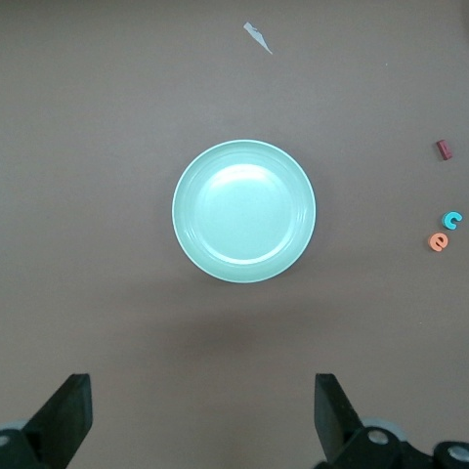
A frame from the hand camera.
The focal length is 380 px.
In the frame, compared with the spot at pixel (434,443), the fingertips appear higher.
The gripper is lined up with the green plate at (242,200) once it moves 31 mm to the right and 83 mm up.
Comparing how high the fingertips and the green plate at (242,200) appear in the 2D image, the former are lower.
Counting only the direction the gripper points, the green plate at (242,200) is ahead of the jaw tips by 381 mm.
